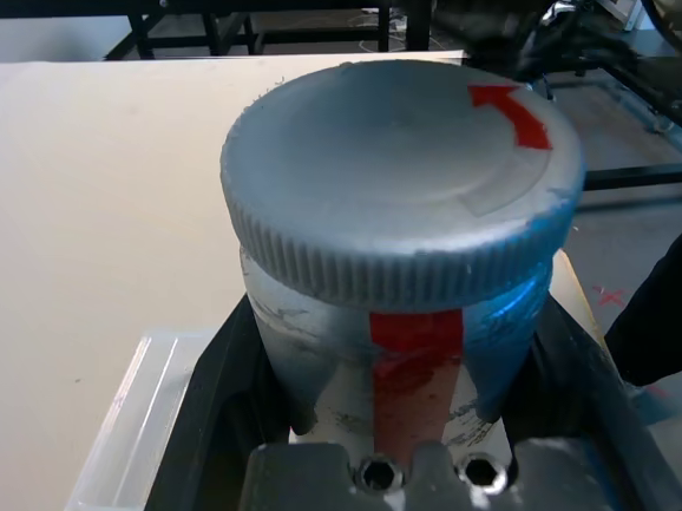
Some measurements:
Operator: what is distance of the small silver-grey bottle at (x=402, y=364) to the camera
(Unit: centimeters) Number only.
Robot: 7.2
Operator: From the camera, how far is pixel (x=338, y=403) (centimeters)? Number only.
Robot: 8.0
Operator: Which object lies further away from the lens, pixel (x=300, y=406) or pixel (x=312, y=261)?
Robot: pixel (x=300, y=406)
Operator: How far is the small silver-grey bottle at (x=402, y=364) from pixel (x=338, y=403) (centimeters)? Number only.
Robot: 1.6
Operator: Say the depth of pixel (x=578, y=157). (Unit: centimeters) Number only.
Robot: 6.6
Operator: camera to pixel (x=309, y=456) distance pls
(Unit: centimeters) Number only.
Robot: 6.2
